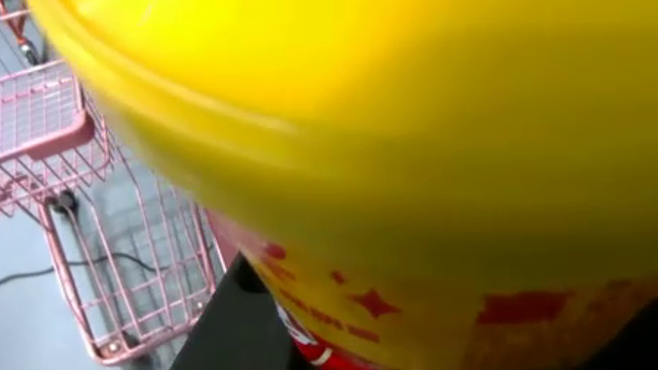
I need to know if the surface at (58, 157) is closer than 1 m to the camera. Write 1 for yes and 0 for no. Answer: 1
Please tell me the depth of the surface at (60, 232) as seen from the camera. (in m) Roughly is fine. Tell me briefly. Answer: The depth is 1.5 m.
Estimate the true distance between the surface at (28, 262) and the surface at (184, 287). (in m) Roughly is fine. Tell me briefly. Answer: Around 0.5 m, point to point.
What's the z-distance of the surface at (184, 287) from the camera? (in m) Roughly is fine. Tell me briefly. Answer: Approximately 1.4 m.
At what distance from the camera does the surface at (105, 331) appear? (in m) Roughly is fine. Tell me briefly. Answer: 1.3 m from the camera.
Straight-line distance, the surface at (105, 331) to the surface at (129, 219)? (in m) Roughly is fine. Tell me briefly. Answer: The distance is about 0.3 m.
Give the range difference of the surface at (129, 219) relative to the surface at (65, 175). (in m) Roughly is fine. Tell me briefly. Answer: About 0.8 m further away.
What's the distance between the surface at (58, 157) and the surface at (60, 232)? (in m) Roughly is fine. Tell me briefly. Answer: About 0.9 m, straight-line.
